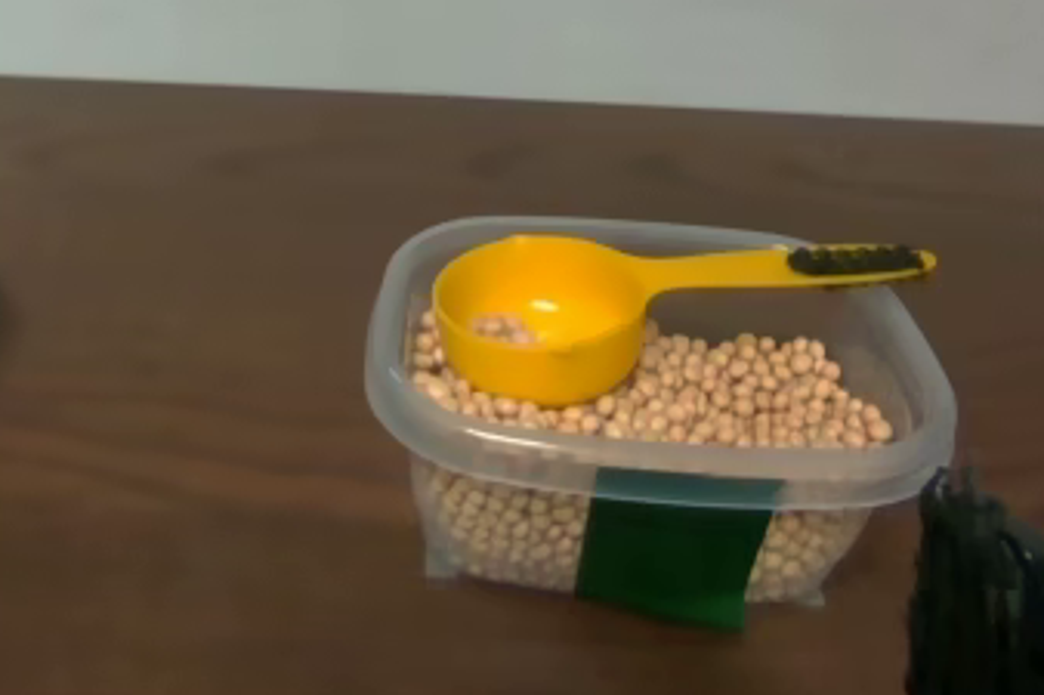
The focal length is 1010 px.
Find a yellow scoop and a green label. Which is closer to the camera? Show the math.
Yellow scoop: pixel (560, 288), depth ≈ 32.5 cm
Green label: pixel (668, 554), depth ≈ 27.1 cm
Compare the depths: 27.1 < 32.5
Answer: green label
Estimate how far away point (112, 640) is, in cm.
28.2
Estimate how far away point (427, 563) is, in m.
0.306
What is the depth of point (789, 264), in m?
0.308
